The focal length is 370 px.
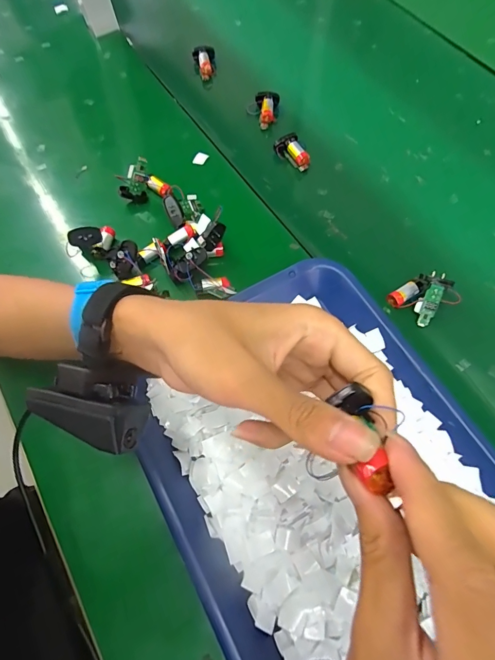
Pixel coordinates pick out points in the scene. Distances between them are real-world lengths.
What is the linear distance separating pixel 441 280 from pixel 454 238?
91mm

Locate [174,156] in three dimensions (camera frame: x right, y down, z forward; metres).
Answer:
(-0.094, -0.223, 0.479)

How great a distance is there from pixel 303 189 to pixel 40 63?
18.16 inches

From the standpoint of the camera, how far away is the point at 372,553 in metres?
0.14

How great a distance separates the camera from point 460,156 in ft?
1.54

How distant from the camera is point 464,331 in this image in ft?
1.25

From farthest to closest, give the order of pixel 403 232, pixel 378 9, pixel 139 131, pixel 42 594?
pixel 378 9
pixel 139 131
pixel 403 232
pixel 42 594

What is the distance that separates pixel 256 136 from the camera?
0.51 meters

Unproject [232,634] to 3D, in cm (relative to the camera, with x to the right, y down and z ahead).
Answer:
(-1.1, 22.3, 27.3)

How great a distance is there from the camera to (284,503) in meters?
0.30

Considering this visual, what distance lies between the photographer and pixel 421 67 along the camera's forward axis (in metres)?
0.55

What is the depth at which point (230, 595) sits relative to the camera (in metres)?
0.28

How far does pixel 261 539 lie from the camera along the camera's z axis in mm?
295

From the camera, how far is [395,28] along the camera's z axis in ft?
1.97

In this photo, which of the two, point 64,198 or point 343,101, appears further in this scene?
point 343,101

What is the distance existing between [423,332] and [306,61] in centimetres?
45.4

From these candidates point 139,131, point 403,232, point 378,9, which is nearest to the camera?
point 403,232

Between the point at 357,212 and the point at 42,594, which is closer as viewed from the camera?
the point at 42,594

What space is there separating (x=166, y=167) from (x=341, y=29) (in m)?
0.39

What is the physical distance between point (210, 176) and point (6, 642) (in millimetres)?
479

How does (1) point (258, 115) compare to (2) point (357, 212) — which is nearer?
(2) point (357, 212)

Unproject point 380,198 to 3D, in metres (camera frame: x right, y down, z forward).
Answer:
(0.163, -0.161, 0.455)

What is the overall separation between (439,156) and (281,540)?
478mm
